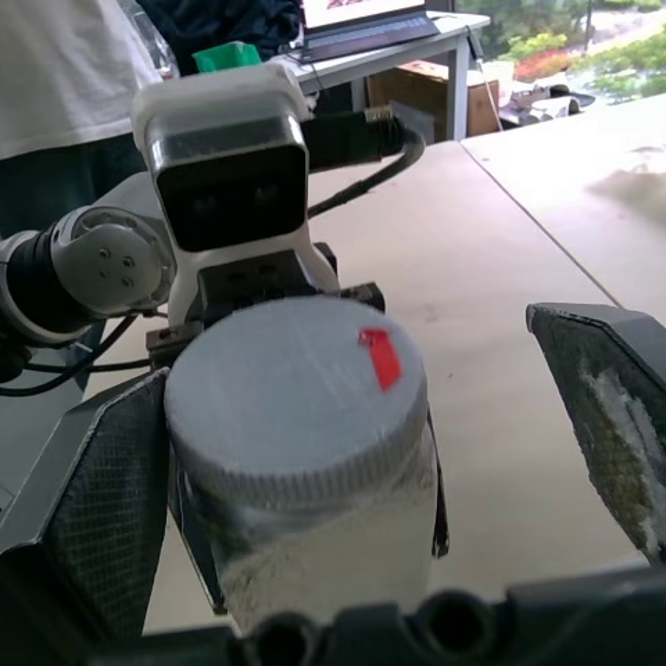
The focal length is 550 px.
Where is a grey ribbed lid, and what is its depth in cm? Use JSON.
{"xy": [297, 390], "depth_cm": 9.1}
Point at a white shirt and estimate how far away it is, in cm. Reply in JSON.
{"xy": [20, 83], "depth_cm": 91.8}
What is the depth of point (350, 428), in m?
0.083
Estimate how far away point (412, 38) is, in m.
1.170
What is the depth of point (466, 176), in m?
0.590
